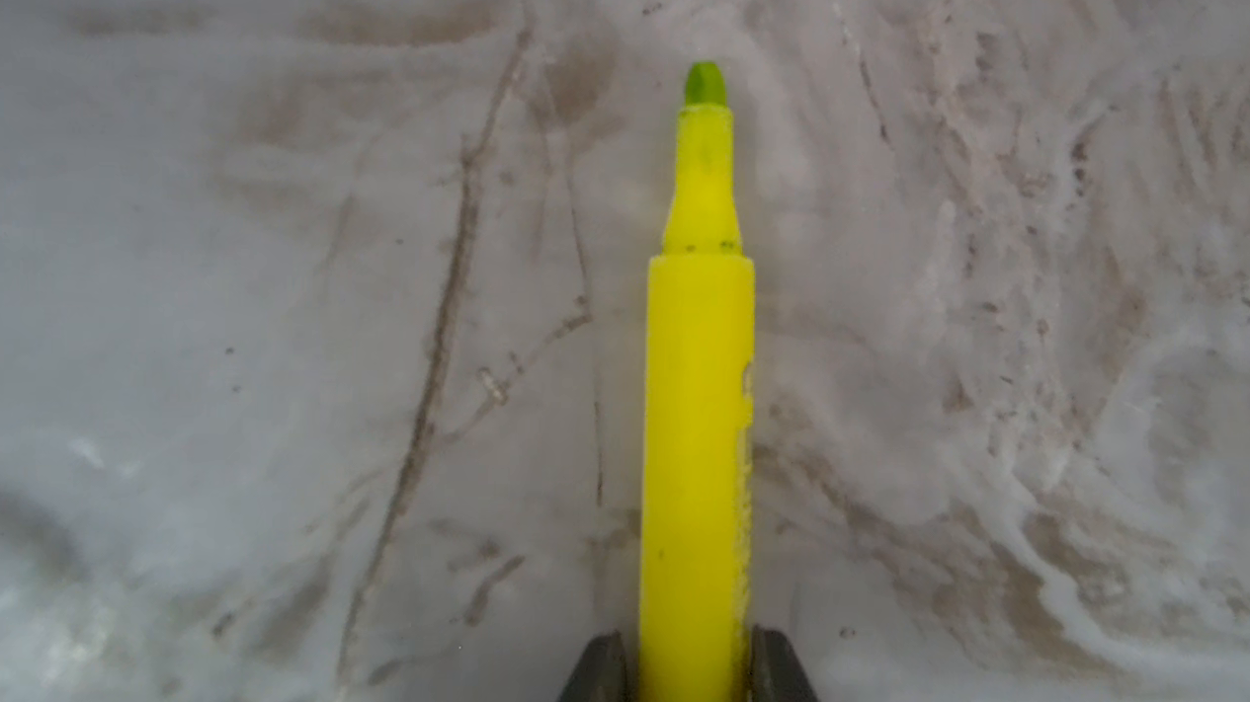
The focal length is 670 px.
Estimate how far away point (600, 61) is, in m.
0.099
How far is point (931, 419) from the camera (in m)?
0.109
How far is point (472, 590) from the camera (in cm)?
9.4
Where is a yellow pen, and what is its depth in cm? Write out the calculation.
Pixel: (696, 511)
Edge pixels: (645, 460), (747, 462)
Size in the image = √((747 - 645)² + (462 - 460)²) = 102 px
Real size ≈ 1.4 cm
Distance = focal length × real size / size in the image = 670 × 1.4 / 102 = 9.2 cm
